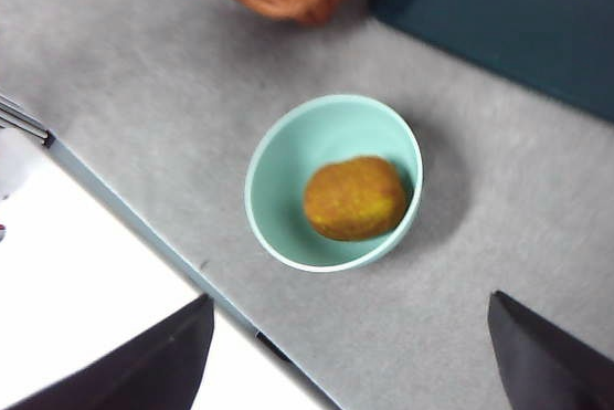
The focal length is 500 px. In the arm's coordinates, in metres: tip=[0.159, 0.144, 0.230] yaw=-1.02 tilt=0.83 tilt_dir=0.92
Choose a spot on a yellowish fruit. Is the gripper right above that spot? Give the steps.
Yellowish fruit: at (356, 198)
Where the gripper would land: (473, 361)
Offset right in the image ≈ -0.059 m
Offset up in the image ≈ 0.096 m
Image right, in the arm's axes = (cos(yaw), sin(yaw)) = (cos(-1.02), sin(-1.02)) = (0.523, -0.852)
Image up, in the arm's axes = (-sin(yaw), cos(yaw)) = (0.852, 0.523)
Move = offset right × image right + offset up × image up = -0.059 × (0.523, -0.852) + 0.096 × (0.852, 0.523) = (0.051, 0.100) m
Target = tip + move = (0.159, 0.144) + (0.051, 0.100) = (0.210, 0.244) m
Length of the move = √(0.051² + 0.100²) = 0.112 m
Lined up (within 0.02 m)? 0.112 ≥ 0.02, so no
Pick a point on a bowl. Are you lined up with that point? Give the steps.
Bowl: at (278, 164)
Where the gripper would land: (473, 361)
Offset right in the image ≈ -0.118 m
Offset up in the image ≈ 0.130 m
Image right, in the arm's axes = (cos(yaw), sin(yaw)) = (cos(-1.02), sin(-1.02)) = (0.523, -0.852)
Image up, in the arm's axes = (-sin(yaw), cos(yaw)) = (0.852, 0.523)
Move = offset right × image right + offset up × image up = -0.118 × (0.523, -0.852) + 0.130 × (0.852, 0.523) = (0.049, 0.169) m
Target = tip + move = (0.159, 0.144) + (0.049, 0.169) = (0.208, 0.313) m
Length of the move = √(0.049² + 0.169²) = 0.176 m
Lined up (within 0.02 m)? 0.176 ≥ 0.02, so no
